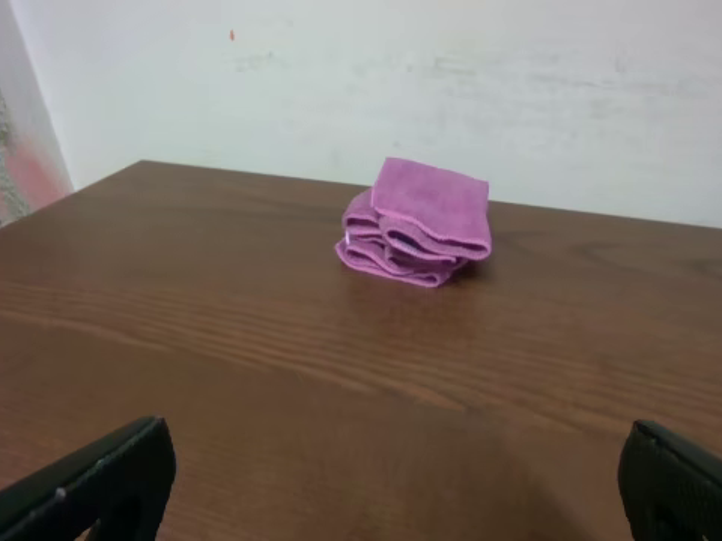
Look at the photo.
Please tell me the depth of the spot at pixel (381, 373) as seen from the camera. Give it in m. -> 0.352 meters from the camera.
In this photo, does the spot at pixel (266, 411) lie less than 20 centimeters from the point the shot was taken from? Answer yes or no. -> No.
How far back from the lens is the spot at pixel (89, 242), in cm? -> Maybe 53.7 centimeters.
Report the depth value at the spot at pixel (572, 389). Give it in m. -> The camera is 0.332 meters from the spot at pixel (572, 389).
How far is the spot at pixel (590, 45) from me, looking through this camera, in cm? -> I'd say 51.7 centimeters.
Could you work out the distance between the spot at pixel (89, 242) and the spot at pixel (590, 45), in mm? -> 582 millimeters or so.
